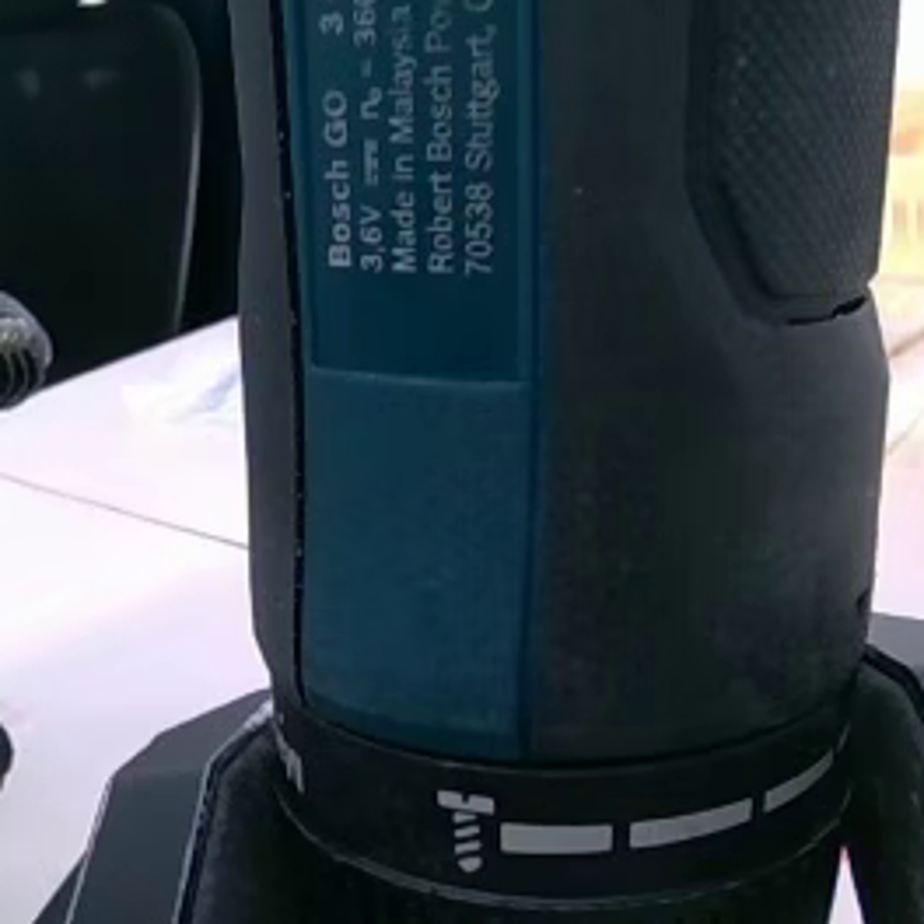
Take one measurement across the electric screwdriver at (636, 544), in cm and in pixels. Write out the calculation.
Physical span ~ 3.5 cm
Opposite edges: (253, 544), (873, 544)
Apparent span = 873 - 253 = 620 px
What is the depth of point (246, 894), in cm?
7.9
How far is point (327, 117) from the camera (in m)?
0.066
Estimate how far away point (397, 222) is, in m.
0.067
